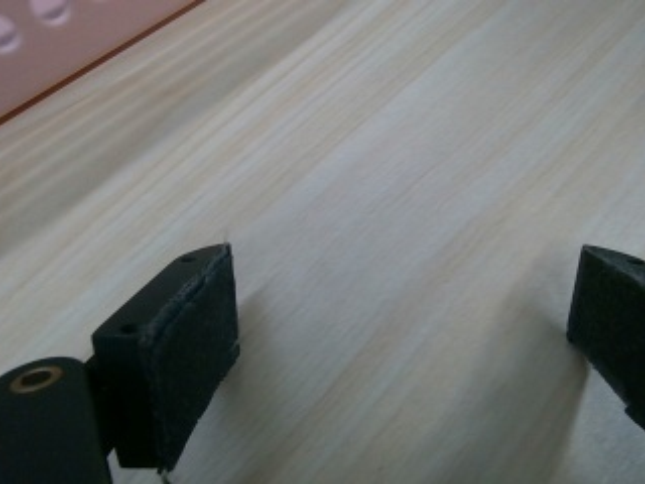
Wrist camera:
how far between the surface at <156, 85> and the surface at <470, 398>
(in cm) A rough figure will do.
13 cm

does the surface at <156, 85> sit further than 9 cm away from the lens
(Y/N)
Y

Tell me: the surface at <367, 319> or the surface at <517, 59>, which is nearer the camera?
the surface at <367, 319>

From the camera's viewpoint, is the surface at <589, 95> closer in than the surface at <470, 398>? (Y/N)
N

